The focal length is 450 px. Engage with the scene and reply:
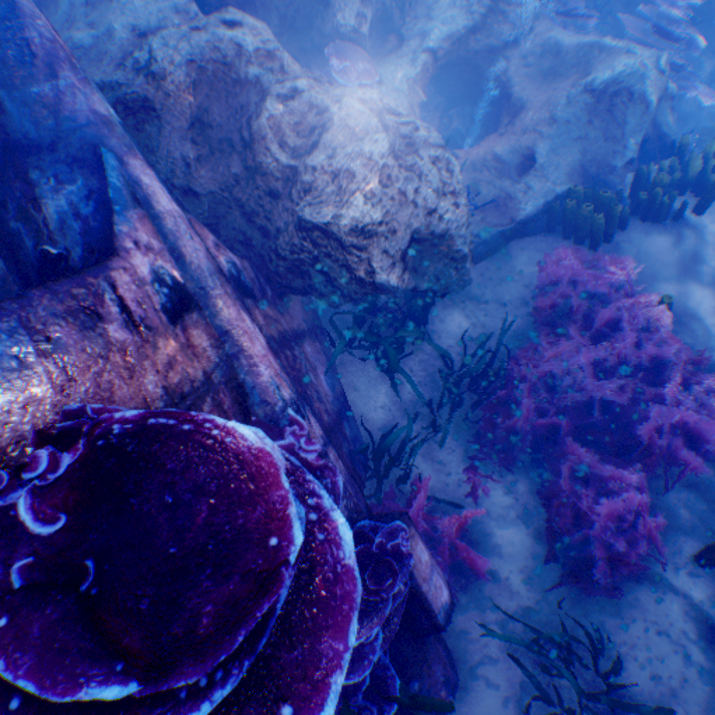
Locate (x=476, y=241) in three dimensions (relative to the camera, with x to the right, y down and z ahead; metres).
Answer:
(1.72, -1.67, 6.66)

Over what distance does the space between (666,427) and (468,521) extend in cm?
231

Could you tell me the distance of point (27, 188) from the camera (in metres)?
3.20

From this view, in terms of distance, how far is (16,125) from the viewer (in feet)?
10.4

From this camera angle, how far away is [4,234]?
132 inches

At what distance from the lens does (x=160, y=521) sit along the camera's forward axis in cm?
162

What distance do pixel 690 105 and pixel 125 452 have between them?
1316 cm

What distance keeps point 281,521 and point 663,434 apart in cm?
464

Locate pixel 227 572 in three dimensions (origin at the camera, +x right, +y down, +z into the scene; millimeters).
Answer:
(-474, 786, 1578)

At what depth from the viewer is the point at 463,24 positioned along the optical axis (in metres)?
6.79

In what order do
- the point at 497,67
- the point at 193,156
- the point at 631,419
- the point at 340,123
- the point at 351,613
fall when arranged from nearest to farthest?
the point at 351,613, the point at 340,123, the point at 193,156, the point at 631,419, the point at 497,67

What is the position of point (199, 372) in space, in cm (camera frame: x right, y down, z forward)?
(-109, 11, 304)

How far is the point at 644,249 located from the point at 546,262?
4.47 ft

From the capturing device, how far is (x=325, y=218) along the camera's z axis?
146 inches

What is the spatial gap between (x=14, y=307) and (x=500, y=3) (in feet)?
26.0

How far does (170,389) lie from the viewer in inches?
109

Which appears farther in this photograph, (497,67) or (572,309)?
(497,67)

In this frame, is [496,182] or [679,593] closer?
[679,593]

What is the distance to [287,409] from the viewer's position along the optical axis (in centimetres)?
356

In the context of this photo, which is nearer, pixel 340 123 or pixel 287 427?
pixel 287 427

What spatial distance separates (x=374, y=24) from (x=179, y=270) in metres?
5.73

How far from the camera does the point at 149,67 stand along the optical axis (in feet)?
12.9

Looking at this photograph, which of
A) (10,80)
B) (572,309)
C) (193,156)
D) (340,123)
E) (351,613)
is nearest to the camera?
(351,613)
